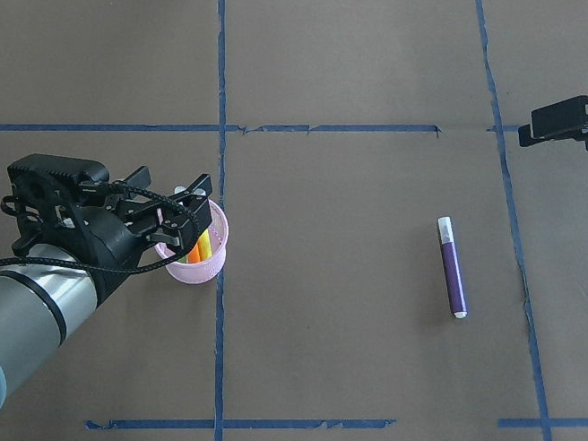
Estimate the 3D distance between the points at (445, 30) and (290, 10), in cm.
24.0
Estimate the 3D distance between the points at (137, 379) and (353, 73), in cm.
53.2
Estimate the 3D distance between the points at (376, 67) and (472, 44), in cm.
15.5
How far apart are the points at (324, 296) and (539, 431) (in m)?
0.301
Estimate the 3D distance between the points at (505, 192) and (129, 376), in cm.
55.9
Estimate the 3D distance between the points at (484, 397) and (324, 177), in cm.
34.5
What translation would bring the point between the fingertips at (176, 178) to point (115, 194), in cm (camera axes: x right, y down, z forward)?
-5.4, 1.8, -5.2
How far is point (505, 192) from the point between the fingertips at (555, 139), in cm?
18.9
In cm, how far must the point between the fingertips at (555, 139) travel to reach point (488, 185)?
19.0
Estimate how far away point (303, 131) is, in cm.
89.8
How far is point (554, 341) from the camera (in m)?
0.792
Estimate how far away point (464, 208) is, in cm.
85.9
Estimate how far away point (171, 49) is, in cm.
94.3
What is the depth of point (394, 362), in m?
0.788
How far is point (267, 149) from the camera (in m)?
0.890
